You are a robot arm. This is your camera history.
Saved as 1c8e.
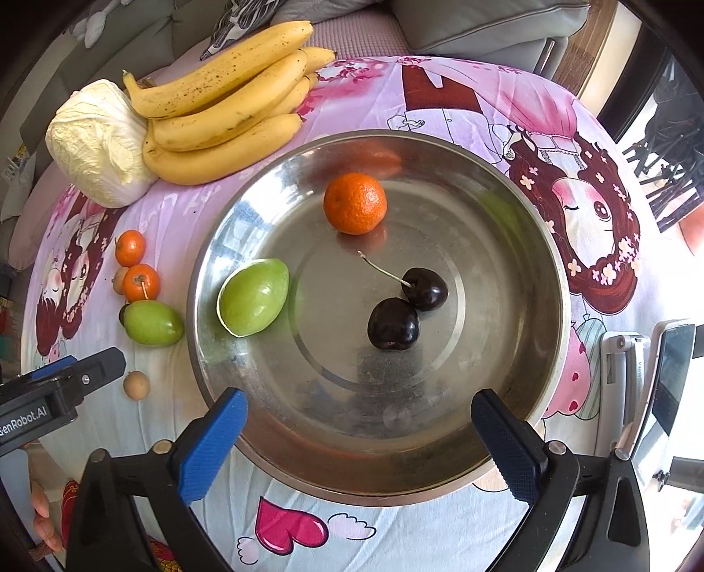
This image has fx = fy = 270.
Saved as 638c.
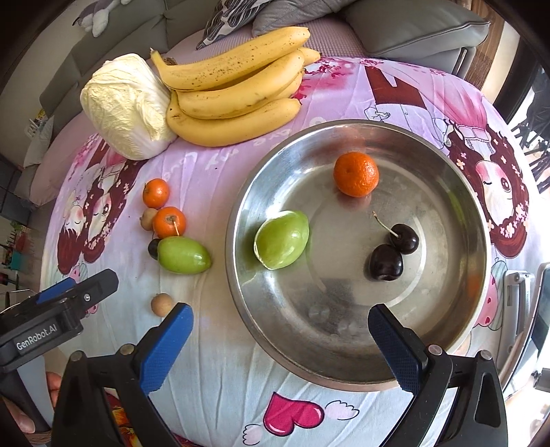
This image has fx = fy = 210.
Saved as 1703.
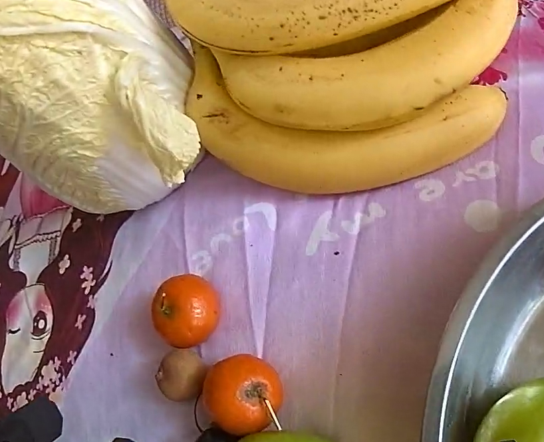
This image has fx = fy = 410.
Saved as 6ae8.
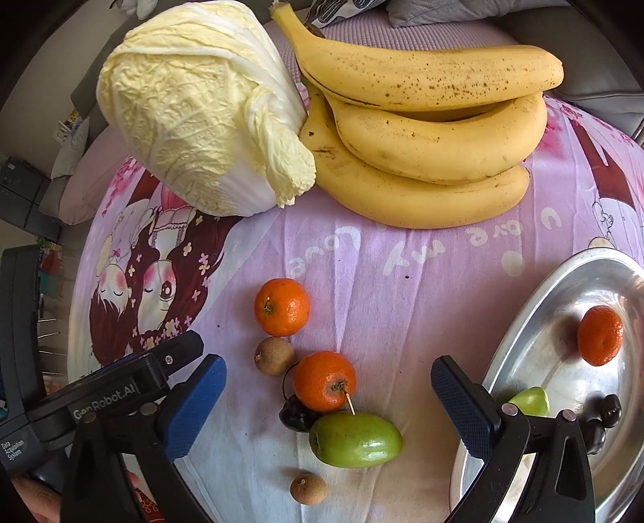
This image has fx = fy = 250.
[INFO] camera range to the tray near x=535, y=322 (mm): 106
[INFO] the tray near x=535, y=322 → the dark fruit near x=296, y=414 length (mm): 157
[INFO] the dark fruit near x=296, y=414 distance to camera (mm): 137
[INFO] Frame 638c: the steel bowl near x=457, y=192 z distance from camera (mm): 144
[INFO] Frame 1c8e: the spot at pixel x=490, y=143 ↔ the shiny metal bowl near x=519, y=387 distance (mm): 202
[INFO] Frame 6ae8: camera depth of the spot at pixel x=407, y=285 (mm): 152
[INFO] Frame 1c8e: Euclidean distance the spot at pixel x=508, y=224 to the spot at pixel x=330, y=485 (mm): 192
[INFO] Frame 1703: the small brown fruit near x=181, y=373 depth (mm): 186
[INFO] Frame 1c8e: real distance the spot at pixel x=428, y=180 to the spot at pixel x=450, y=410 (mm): 157
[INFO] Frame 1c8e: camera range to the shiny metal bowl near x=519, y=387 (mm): 133
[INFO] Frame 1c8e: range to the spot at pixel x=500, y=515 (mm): 122
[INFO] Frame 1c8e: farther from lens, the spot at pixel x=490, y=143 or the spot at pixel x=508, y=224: spot at pixel x=490, y=143
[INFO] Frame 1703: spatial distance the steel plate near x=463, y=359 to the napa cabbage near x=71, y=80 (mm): 191
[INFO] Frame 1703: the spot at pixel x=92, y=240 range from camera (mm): 274
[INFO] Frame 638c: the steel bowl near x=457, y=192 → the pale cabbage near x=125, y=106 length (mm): 356
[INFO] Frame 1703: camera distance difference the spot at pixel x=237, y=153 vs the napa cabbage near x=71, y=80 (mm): 65
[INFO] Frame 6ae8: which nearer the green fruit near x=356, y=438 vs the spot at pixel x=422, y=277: green fruit near x=356, y=438
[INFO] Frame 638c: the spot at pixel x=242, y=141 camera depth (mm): 238
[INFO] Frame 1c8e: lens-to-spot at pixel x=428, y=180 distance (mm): 174
